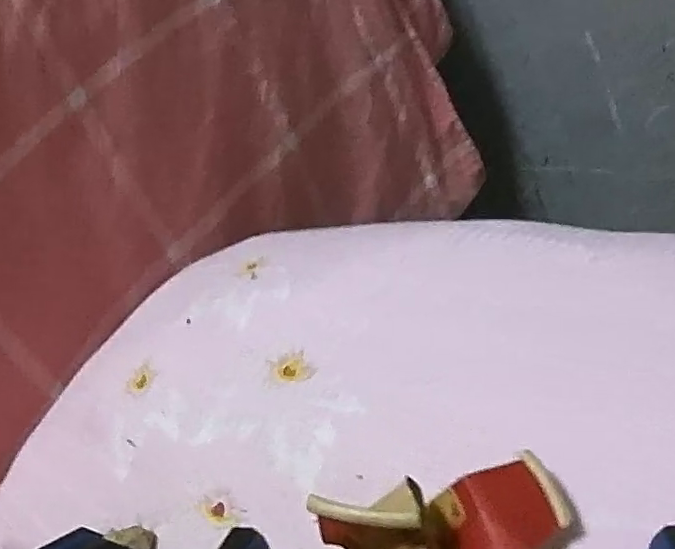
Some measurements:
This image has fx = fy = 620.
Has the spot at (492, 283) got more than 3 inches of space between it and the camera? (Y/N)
Y

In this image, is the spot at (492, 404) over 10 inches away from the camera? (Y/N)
N

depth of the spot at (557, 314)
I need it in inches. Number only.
6.3

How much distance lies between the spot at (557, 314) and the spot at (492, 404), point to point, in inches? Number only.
1.3

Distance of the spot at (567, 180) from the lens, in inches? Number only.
24.2

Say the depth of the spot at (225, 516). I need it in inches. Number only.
6.4

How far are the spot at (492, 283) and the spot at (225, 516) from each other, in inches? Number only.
4.1

